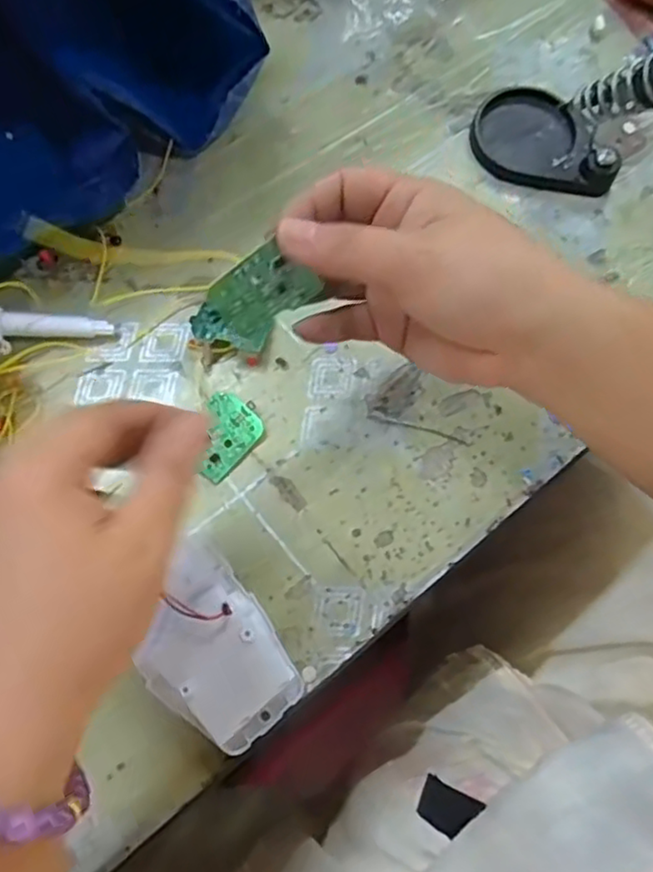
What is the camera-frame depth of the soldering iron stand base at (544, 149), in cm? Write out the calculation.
Edges: (475, 112), (613, 181)
True span across the line of sight ≈ 9.6 cm
Span in pixels = √((613 - 475)² + (181 - 112)²) = 154 px
Focal length ≈ 660 px
Distance from the camera = focal length · true span / span in pixels = 660 · 9.6 / 154 = 41.1 cm
